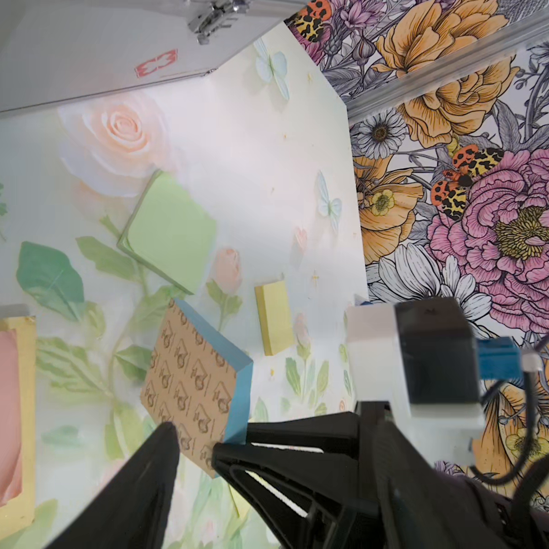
* **wrist-cam gripper alignment to the silver case located at (40, 46):** Left 4.2 inches, then up 4.2 inches.
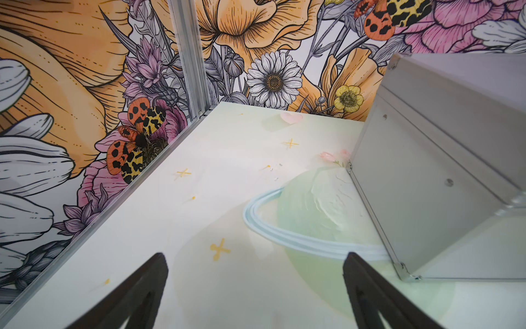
* **wrist-cam gripper alignment to the silver metal case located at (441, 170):** Right 6.0 inches, then up 0.4 inches.
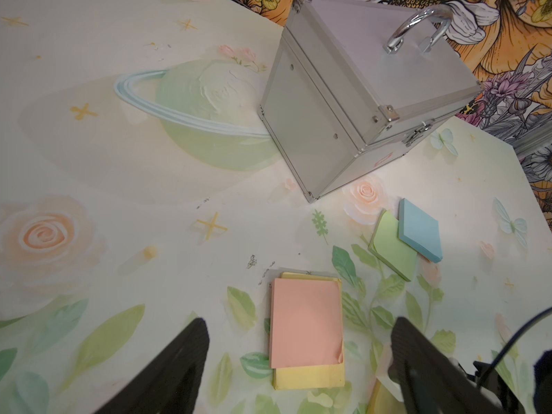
* **wrist-cam gripper alignment to the yellow square located at (308, 376):** Right 0.2 inches, then down 6.5 inches.
